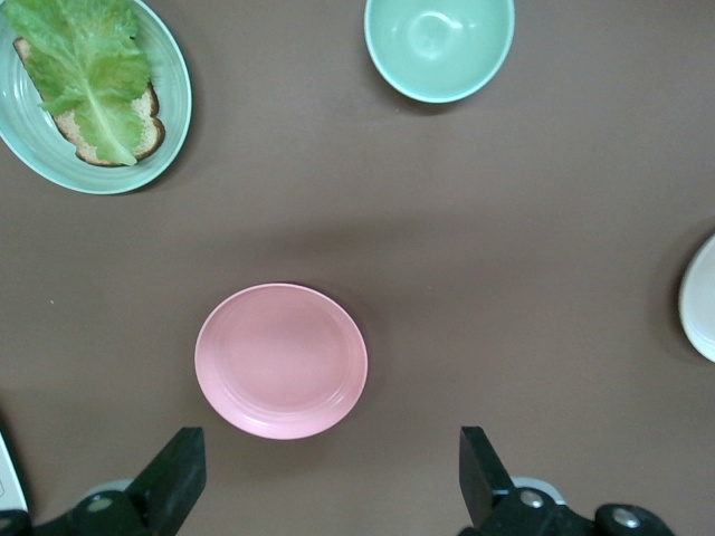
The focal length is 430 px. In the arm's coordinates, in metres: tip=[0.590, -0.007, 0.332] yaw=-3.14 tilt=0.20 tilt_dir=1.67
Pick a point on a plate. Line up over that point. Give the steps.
Plate: at (282, 354)
Spot straight below the gripper: (345, 242)
Gap right in the image ~ -0.081 m
Gap up in the image ~ -0.135 m
Image right, in the arm's axes = (cos(yaw), sin(yaw)) = (cos(-3.14), sin(-3.14)) = (-1.000, -0.002)
Image up, in the arm's axes = (-sin(yaw), cos(yaw)) = (0.002, -1.000)
Move = gap right * image right + gap up * image up = -0.081 * (-1.000, -0.002) + (-0.135) * (0.002, -1.000) = (0.081, 0.135) m
New position = tip + move = (0.590, -0.007) + (0.081, 0.135) = (0.671, 0.128) m
Distance to move = sqrt(0.081**2 + 0.135**2) = 0.157 m
Already lined up (within 0.02 m)? 0.157 >= 0.02, so no
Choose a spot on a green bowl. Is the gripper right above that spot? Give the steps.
Green bowl: at (438, 49)
Spot straight below the gripper: (345, 242)
Gap right in the image ~ 0.098 m
Gap up in the image ~ 0.197 m
Image right, in the arm's axes = (cos(yaw), sin(yaw)) = (cos(-3.14), sin(-3.14)) = (-1.000, -0.002)
Image up, in the arm's axes = (-sin(yaw), cos(yaw)) = (0.002, -1.000)
Move = gap right * image right + gap up * image up = 0.098 * (-1.000, -0.002) + 0.197 * (0.002, -1.000) = (-0.098, -0.197) m
New position = tip + move = (0.590, -0.007) + (-0.098, -0.197) = (0.492, -0.204) m
Distance to move = sqrt((-0.098)**2 + (-0.197)**2) = 0.220 m
Lined up (within 0.02 m)? 0.220 >= 0.02, so no
